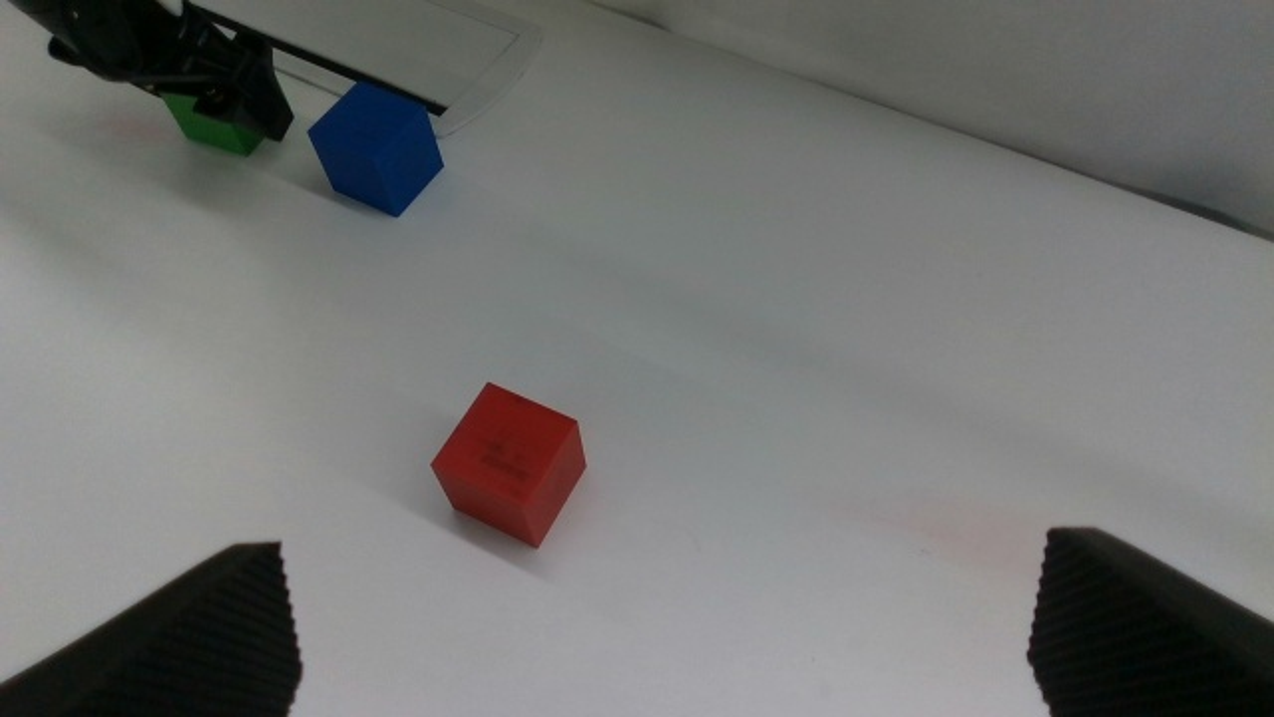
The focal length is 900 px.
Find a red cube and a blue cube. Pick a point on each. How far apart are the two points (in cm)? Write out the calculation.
Red cube: at (506, 465), depth ≈ 40.0 cm
Blue cube: at (373, 140), depth ≈ 51.4 cm
Difference across the image ≈ 19.4 cm
Depth difference = 51.4 - 40.0 = 11.4 cm
Distance = sqrt(difference across the image^2 + depth difference^2) = sqrt(19.4^2 + 11.4^2) = 22.5 cm
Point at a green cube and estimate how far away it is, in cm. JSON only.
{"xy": [206, 130], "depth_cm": 56.9}
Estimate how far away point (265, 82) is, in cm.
54.8
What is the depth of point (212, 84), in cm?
52.6
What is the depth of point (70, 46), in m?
0.49
